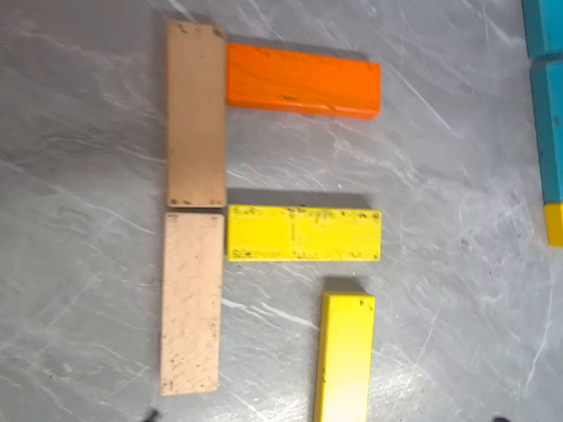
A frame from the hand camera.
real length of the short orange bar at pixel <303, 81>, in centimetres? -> 8.7
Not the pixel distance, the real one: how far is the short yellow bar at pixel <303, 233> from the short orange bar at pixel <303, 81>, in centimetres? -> 7.9
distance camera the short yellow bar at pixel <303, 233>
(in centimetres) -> 21.1
